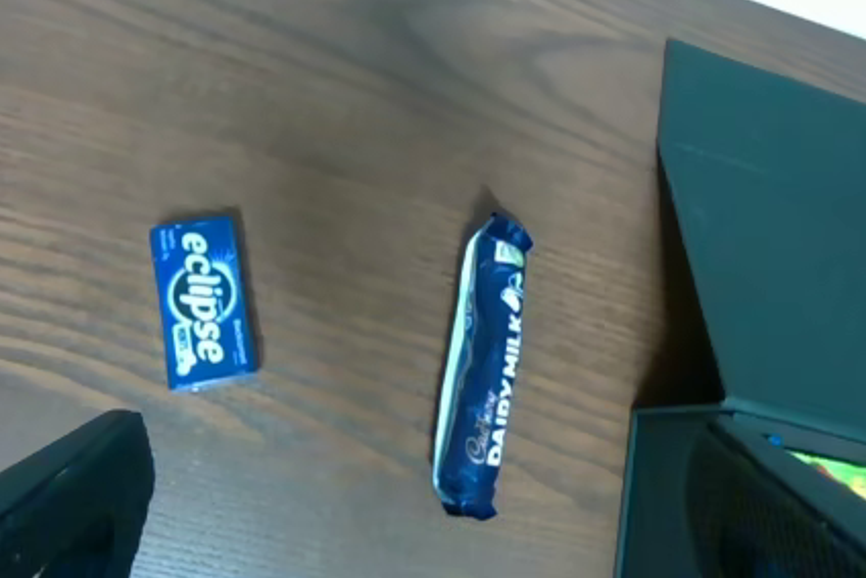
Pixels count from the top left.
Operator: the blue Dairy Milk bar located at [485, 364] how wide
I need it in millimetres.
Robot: 36
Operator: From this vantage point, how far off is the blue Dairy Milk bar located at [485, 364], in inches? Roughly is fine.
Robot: 13
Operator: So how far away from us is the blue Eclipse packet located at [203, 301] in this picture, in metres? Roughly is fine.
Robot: 0.31
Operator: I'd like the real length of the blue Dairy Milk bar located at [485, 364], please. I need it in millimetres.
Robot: 148
